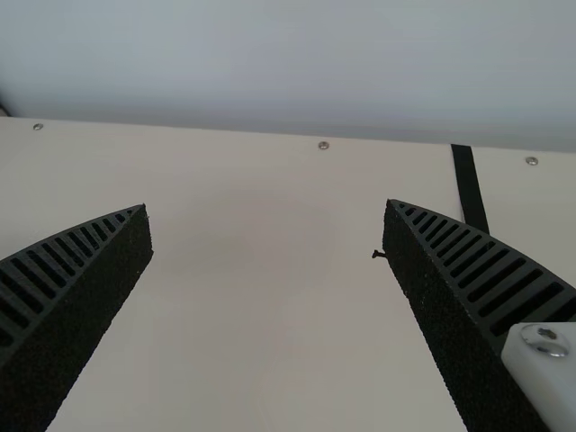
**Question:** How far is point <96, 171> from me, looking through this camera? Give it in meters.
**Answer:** About 0.480 meters

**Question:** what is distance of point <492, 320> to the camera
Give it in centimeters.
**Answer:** About 7.0 centimeters

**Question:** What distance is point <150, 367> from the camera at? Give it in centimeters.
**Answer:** About 31.9 centimeters

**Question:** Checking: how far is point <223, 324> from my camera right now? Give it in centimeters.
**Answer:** About 33.9 centimeters

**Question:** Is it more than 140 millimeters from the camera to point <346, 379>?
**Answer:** Yes

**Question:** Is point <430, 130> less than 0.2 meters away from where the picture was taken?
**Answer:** No

